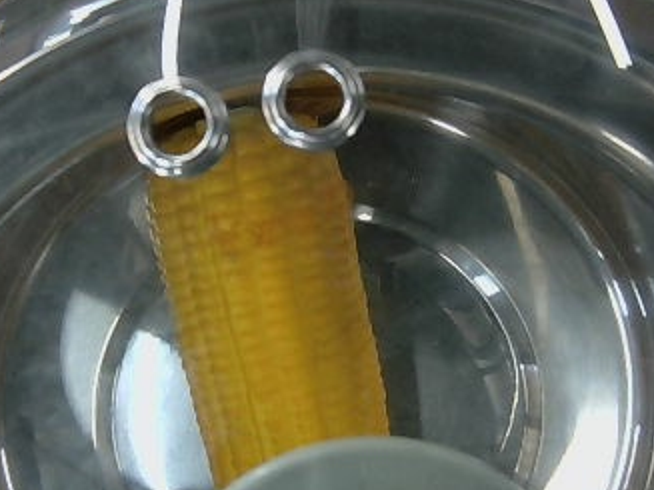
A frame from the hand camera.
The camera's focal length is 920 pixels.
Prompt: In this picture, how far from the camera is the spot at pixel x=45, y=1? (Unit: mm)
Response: Approximately 168mm

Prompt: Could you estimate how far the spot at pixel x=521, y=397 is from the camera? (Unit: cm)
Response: Approximately 28.0cm

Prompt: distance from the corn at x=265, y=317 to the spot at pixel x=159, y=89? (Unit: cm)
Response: Approximately 6.4cm

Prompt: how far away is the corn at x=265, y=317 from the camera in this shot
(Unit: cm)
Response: Approximately 21.8cm

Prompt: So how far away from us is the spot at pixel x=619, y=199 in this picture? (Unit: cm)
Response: Approximately 21.9cm

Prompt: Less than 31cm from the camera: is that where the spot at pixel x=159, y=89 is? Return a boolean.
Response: True

